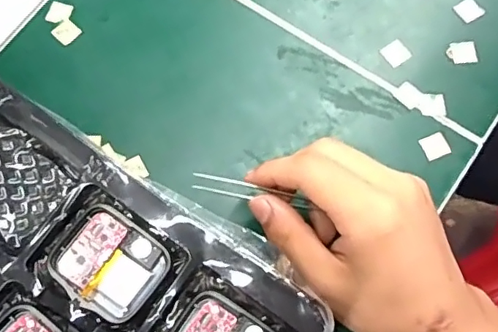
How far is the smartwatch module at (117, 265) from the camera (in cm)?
21.4
